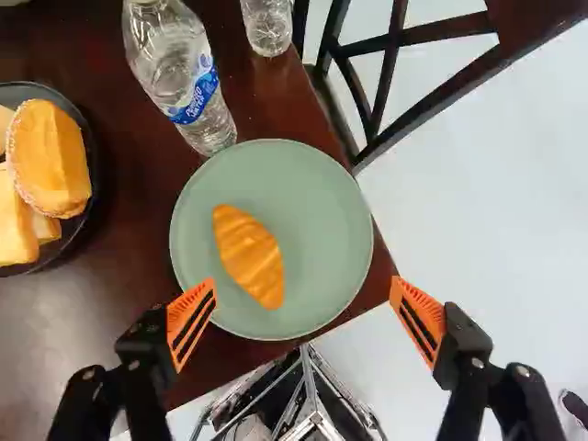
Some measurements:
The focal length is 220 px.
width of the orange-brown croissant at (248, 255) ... 6.8 centimetres
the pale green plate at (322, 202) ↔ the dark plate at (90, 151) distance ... 30.8 centimetres
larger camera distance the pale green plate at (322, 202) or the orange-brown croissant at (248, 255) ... the pale green plate
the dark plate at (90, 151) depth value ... 27.8 centimetres
